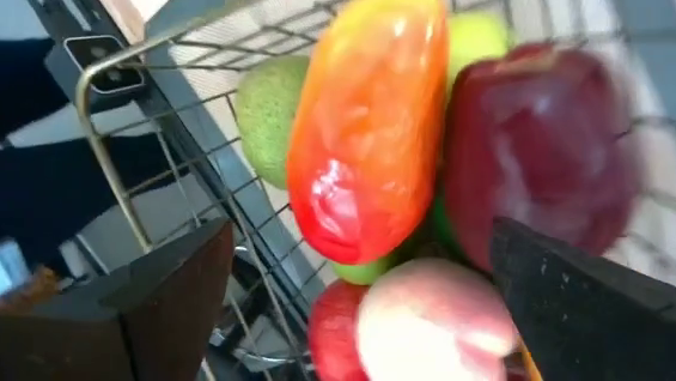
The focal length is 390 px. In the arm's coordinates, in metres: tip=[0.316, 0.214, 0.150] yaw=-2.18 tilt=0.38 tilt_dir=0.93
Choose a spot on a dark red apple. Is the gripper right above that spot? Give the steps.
Dark red apple: pixel (542, 155)
Going straight down, the gripper lands at: (390, 188)
Error right in the picture ~ 0.046 m
Error up in the picture ~ 0.018 m
Picture right, in the arm's axes = (cos(yaw), sin(yaw)) = (cos(-2.18), sin(-2.18)) = (-0.572, -0.820)
Picture up, in the arm's axes = (-sin(yaw), cos(yaw)) = (0.820, -0.572)
Move = error right * picture right + error up * picture up = 0.046 * (-0.572, -0.820) + 0.018 * (0.820, -0.572) = (-0.012, -0.048) m
Goal = tip + move = (0.316, 0.214) + (-0.012, -0.048) = (0.304, 0.166) m
Length of the move = sqrt((-0.012)**2 + (-0.048)**2) = 0.049 m
Lined up (within 0.02 m)? 0.049 >= 0.02, so no
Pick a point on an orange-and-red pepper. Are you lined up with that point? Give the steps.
Orange-and-red pepper: pixel (375, 129)
Going straight down, the gripper lands at: (390, 188)
Error right in the picture ~ -0.007 m
Error up in the picture ~ 0.022 m
Picture right, in the arm's axes = (cos(yaw), sin(yaw)) = (cos(-2.18), sin(-2.18)) = (-0.572, -0.820)
Picture up, in the arm's axes = (-sin(yaw), cos(yaw)) = (0.820, -0.572)
Move = error right * picture right + error up * picture up = -0.007 * (-0.572, -0.820) + 0.022 * (0.820, -0.572) = (0.022, -0.007) m
Goal = tip + move = (0.316, 0.214) + (0.022, -0.007) = (0.338, 0.207) m
Length of the move = sqrt(0.022**2 + (-0.007)**2) = 0.023 m
Lined up (within 0.02 m)? 0.023 >= 0.02, so no
